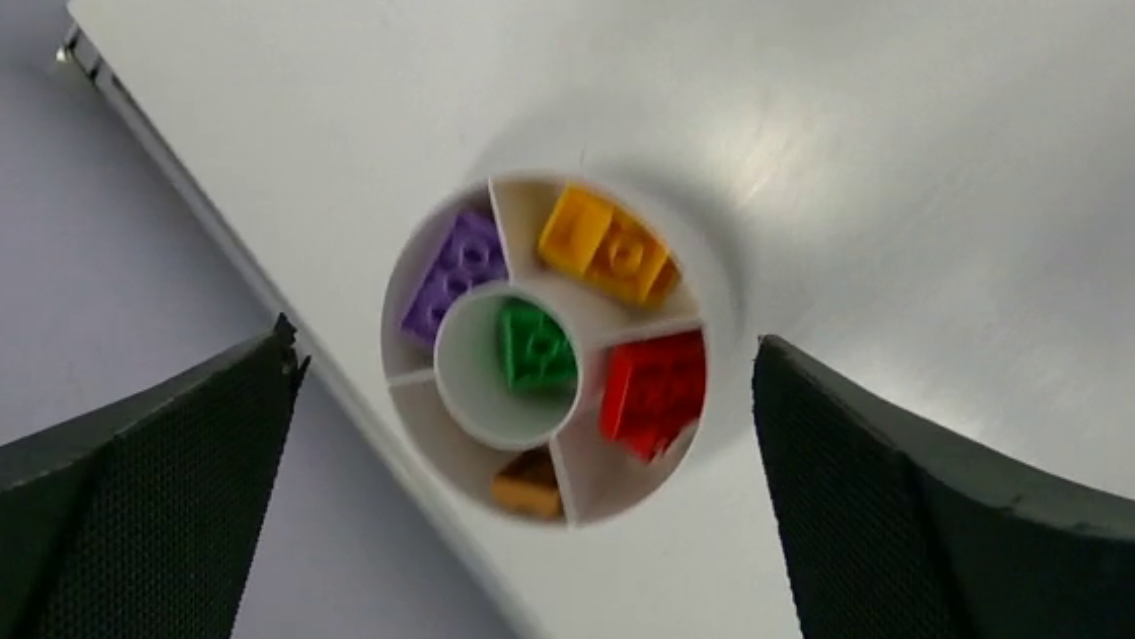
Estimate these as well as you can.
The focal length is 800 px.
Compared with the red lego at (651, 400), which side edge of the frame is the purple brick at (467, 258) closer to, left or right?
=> Left
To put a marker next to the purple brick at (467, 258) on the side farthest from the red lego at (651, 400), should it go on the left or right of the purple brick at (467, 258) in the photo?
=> Left
